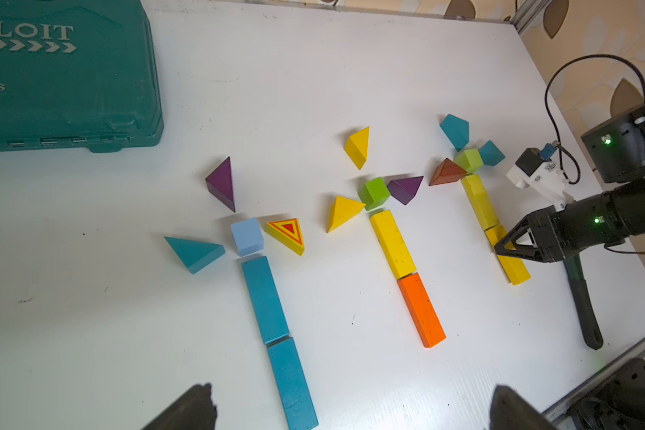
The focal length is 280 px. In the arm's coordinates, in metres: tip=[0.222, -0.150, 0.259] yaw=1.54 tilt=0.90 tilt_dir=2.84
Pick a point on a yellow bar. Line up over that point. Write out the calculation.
Yellow bar: pixel (392, 242)
Where the gripper would land: (282, 375)
Offset right in the image ~ 0.136 m
Offset up in the image ~ 0.155 m
Image right, in the arm's axes = (cos(yaw), sin(yaw)) = (cos(1.54), sin(1.54)) = (0.031, 1.000)
Image up, in the arm's axes = (-sin(yaw), cos(yaw)) = (-1.000, 0.031)
Move = offset right * image right + offset up * image up = 0.136 * (0.031, 1.000) + 0.155 * (-1.000, 0.031) = (-0.151, 0.141) m
New position = tip + move = (0.222, -0.150) + (-0.151, 0.141) = (0.071, -0.009) m
Length of the move = sqrt((-0.151)**2 + 0.141**2) = 0.207 m
Lined up before moving (within 0.02 m)? 0.207 >= 0.02, so no
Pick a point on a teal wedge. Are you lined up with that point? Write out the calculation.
Teal wedge: pixel (195, 253)
Where the gripper would land: (282, 375)
Offset right in the image ~ -0.100 m
Offset up in the image ~ 0.112 m
Image right, in the arm's axes = (cos(yaw), sin(yaw)) = (cos(1.54), sin(1.54)) = (0.031, 1.000)
Image up, in the arm's axes = (-sin(yaw), cos(yaw)) = (-1.000, 0.031)
Move = offset right * image right + offset up * image up = -0.100 * (0.031, 1.000) + 0.112 * (-1.000, 0.031) = (-0.115, -0.097) m
New position = tip + move = (0.222, -0.150) + (-0.115, -0.097) = (0.107, -0.247) m
Length of the move = sqrt((-0.115)**2 + (-0.097)**2) = 0.150 m
Lined up (within 0.02 m)? 0.150 >= 0.02, so no
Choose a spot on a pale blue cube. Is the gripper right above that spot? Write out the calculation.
Pale blue cube: pixel (247, 236)
Where the gripper would land: (282, 375)
Offset right in the image ~ -0.052 m
Offset up in the image ~ 0.135 m
Image right, in the arm's axes = (cos(yaw), sin(yaw)) = (cos(1.54), sin(1.54)) = (0.031, 1.000)
Image up, in the arm's axes = (-sin(yaw), cos(yaw)) = (-1.000, 0.031)
Move = offset right * image right + offset up * image up = -0.052 * (0.031, 1.000) + 0.135 * (-1.000, 0.031) = (-0.137, -0.048) m
New position = tip + move = (0.222, -0.150) + (-0.137, -0.048) = (0.085, -0.198) m
Length of the move = sqrt((-0.137)**2 + (-0.048)**2) = 0.145 m
Lined up (within 0.02 m)? 0.145 >= 0.02, so no
